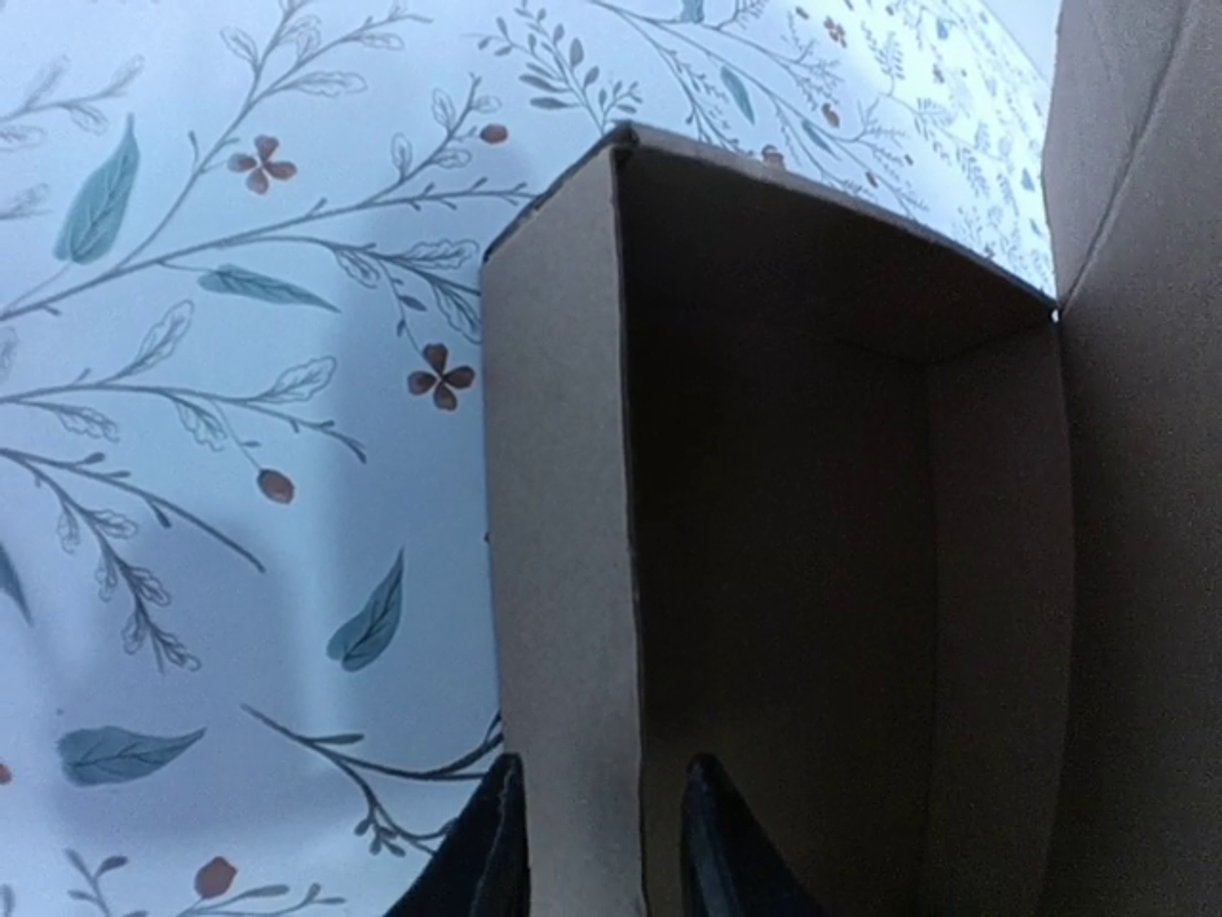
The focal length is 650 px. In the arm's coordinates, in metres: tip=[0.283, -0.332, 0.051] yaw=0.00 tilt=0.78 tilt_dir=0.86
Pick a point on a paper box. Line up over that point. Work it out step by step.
Paper box: at (804, 511)
Where the gripper would land: (607, 786)
Error right in the image ≈ 0.096 m
Error up in the image ≈ 0.047 m
Image right, in the arm's axes = (cos(yaw), sin(yaw)) = (cos(0.00), sin(0.00)) = (1.000, 0.000)
Image up, in the arm's axes = (-sin(yaw), cos(yaw)) = (0.000, 1.000)
Move = error right · image right + error up · image up = 0.096 · (1.000, 0.000) + 0.047 · (0.000, 1.000) = (0.096, 0.047) m
New position = tip + move = (0.283, -0.332) + (0.096, 0.047) = (0.379, -0.285) m
Distance to move = √(0.096² + 0.047²) = 0.107 m
Lined up before moving (within 0.02 m)? 0.107 ≥ 0.02, so no
